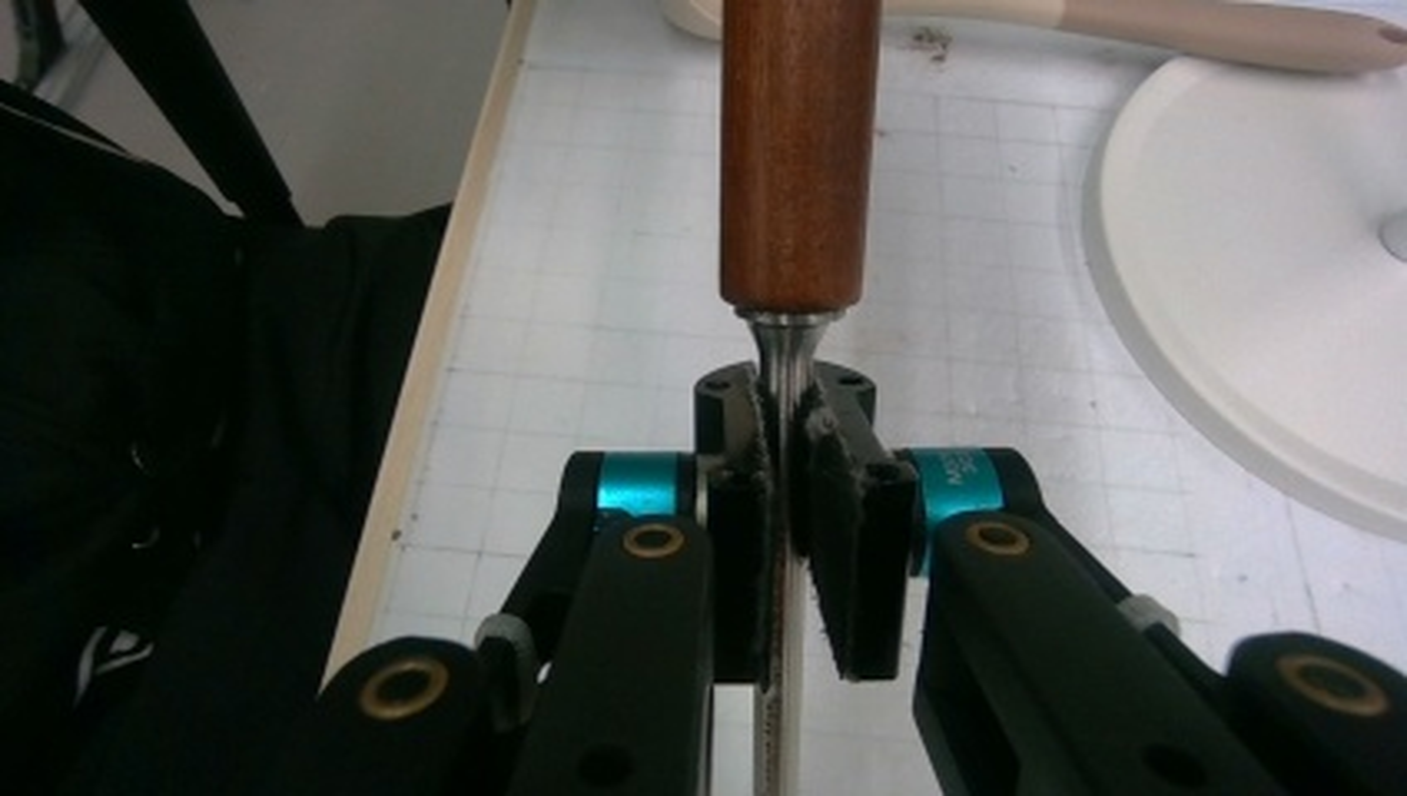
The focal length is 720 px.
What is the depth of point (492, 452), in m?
0.228
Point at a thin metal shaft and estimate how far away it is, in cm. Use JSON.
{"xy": [784, 333], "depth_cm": 9.3}
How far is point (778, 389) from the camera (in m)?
0.096
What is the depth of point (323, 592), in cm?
32.5
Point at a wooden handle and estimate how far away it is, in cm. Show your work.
Location: (798, 41)
Opposite edges: (725, 155), (868, 158)
Span in the image = sqrt((868 - 725)^2 + (158 - 155)^2) = 143 px
Actual span ≈ 1.7 cm
Depth = focal length * actual span / span in the image = 720 * 1.7 / 143 = 8.6 cm
